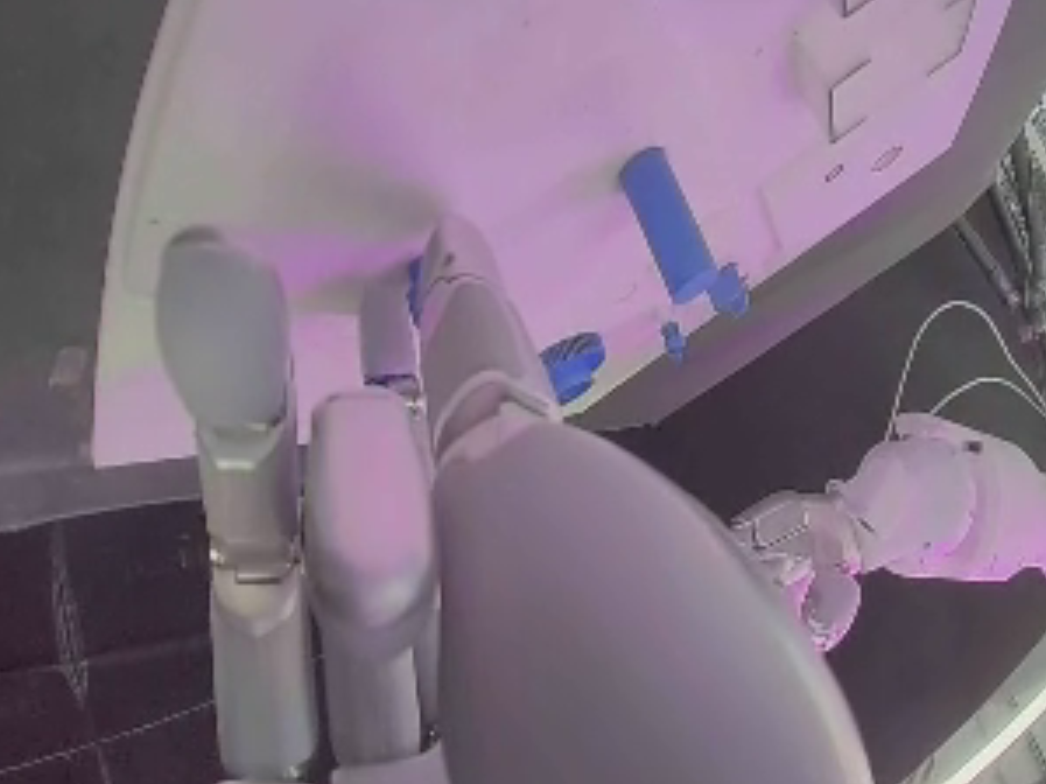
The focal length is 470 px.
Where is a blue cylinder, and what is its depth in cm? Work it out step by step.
Location: (652, 187)
Endpoints: (638, 157), (699, 294)
Span in pixels = √((699 − 638)² + (294 − 157)²) = 150 px
Actual span ≈ 4.2 cm
Depth = focal length × actual span ÷ span in pixels = 470 × 4.2 ÷ 150 = 13.2 cm
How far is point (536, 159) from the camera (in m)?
0.13
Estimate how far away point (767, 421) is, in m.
0.75
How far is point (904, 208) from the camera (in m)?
0.37
